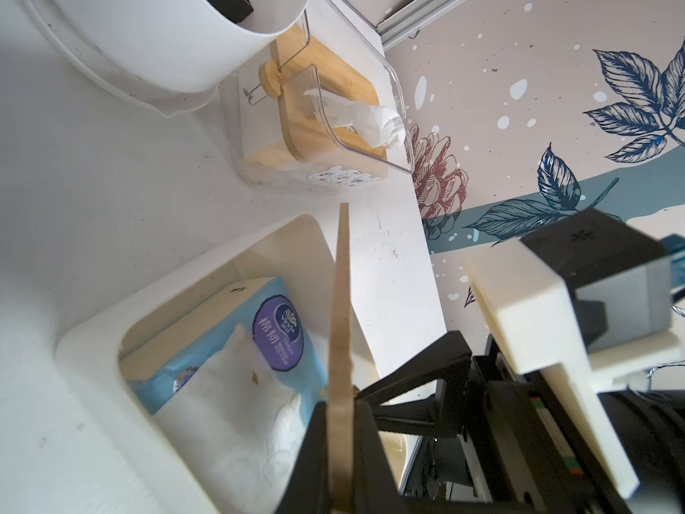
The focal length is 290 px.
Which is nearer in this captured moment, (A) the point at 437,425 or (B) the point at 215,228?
(A) the point at 437,425

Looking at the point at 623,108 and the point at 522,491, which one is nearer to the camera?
the point at 522,491

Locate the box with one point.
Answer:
[86,355]

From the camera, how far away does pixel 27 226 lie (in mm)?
149

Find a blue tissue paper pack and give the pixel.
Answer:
(251, 355)

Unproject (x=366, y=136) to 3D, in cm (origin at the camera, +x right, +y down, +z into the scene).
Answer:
(1.9, -8.7, 22.0)

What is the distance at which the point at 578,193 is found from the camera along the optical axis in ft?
1.86

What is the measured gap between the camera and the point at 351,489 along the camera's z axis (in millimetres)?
64

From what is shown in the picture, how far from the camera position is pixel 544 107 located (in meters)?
0.57

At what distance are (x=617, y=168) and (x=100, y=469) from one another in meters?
0.79

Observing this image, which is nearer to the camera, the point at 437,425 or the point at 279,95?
the point at 437,425

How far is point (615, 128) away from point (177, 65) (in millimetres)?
702

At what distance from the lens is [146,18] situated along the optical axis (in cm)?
14.0

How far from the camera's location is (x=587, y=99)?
20.85 inches

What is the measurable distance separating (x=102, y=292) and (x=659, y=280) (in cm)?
24.2

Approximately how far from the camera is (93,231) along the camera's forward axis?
0.561 ft

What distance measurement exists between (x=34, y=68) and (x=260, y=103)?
5.09 inches

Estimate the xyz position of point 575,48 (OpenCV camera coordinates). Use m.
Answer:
(0.432, -0.363, 0.523)

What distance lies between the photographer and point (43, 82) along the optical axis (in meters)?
0.16
